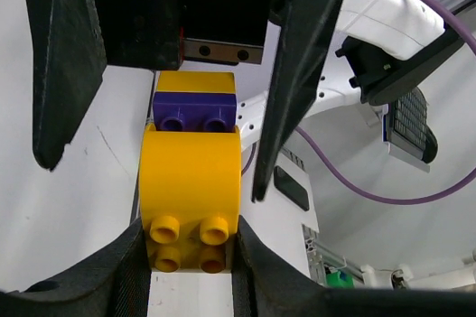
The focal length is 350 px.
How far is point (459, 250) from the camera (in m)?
1.516
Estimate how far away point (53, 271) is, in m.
0.406
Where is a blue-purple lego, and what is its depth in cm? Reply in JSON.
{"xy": [191, 112], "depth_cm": 12.4}
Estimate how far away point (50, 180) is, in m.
0.452
